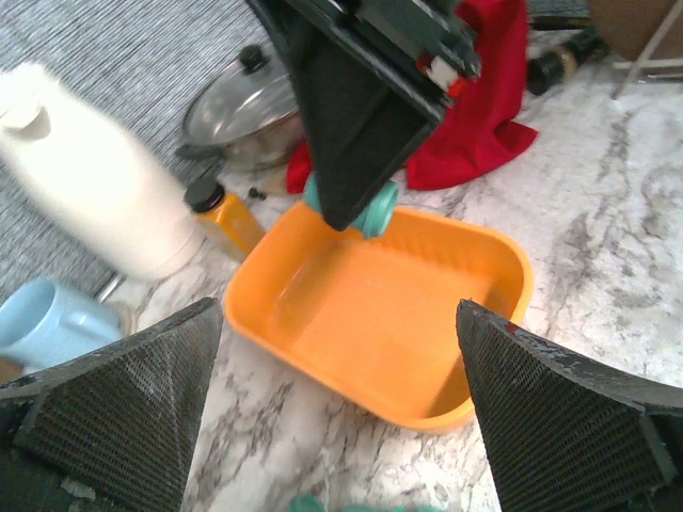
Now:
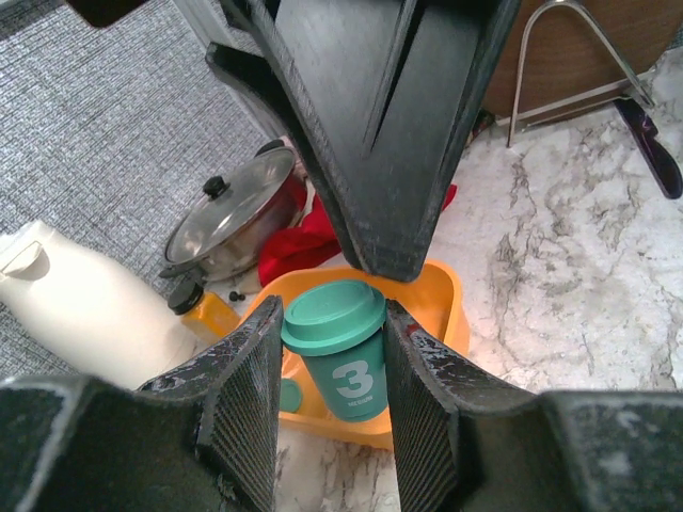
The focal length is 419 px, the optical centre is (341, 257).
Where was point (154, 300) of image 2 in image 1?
[164, 184]
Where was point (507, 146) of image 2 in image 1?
[612, 97]
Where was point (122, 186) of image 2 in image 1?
[141, 29]
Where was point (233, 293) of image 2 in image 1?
[253, 190]
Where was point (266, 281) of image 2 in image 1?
[293, 188]
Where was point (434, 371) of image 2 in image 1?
on the gripper
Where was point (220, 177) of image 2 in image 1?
[259, 47]
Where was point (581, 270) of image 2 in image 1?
[663, 286]
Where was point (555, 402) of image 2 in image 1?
on the gripper
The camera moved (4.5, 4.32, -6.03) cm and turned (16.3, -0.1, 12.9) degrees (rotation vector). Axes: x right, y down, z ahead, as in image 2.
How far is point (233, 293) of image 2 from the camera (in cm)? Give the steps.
Same point in image 1: (253, 190)
Lens distortion: small
Corrected for the turn = (253, 190) rotated by (-16.3, 0.1, -12.9) degrees = (254, 330)
Shift in y = 330 - 293 = 37 px
Pixels from centre = 330 - 257 = 73 px
Depth = (focal length × move down - pixels from centre × move ahead) / shift = (419 × 4.32 - 73 × (-6.03)) / 37 = (1810.08 - (-440.19)) / 37 = 2250.27 / 37 = 60.8 cm
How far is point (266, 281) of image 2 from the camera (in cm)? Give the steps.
Same point in image 1: (293, 188)
Lens distortion: small
Corrected for the turn = (293, 188) rotated by (-16.3, 0.1, -12.9) degrees = (293, 319)
Shift in y = 319 - 281 = 38 px
Pixels from centre = 319 - 257 = 62 px
Depth = (focal length × move down - pixels from centre × move ahead) / shift = (419 × 4.32 - 62 × (-6.03)) / 38 = (1810.08 - (-373.86)) / 38 = 2183.94 / 38 = 57.5 cm
